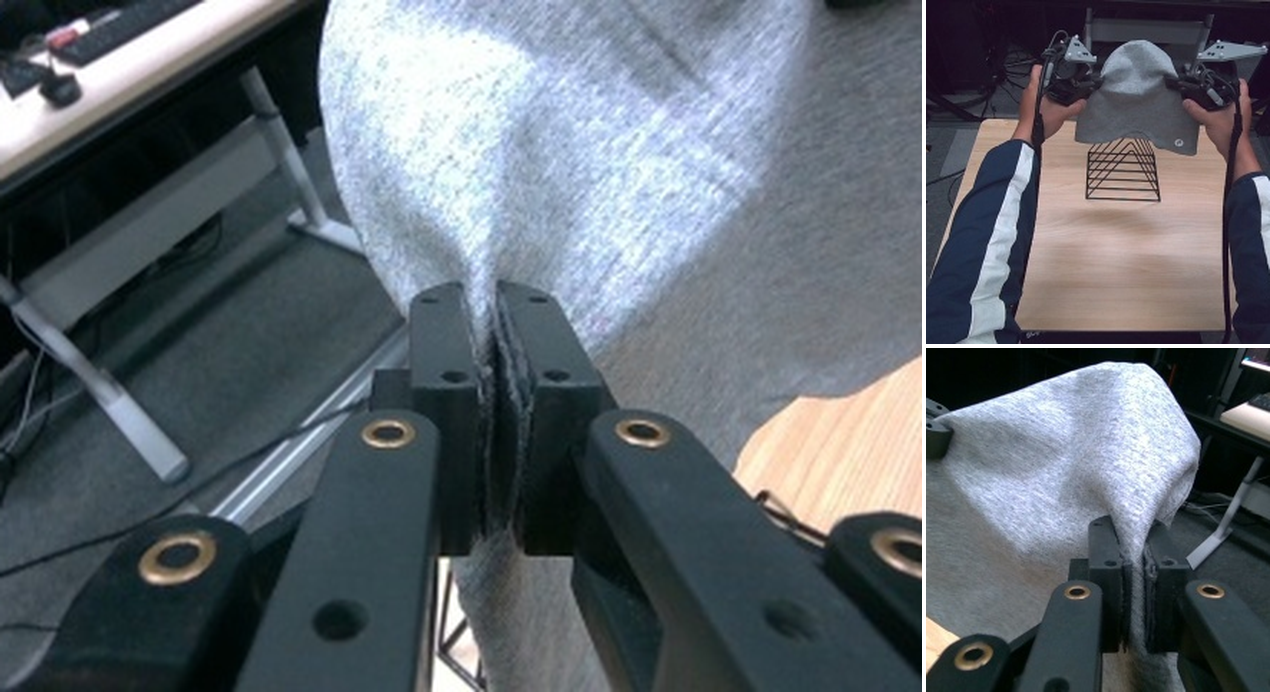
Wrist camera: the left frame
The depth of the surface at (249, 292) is seventy inches.
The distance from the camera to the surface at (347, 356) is sixty inches.
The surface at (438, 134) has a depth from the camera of five inches.
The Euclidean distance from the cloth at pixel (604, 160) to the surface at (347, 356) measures fifty-six inches.
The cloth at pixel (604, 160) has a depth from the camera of five inches.
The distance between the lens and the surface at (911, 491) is fifteen inches.
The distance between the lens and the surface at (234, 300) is seventy inches.
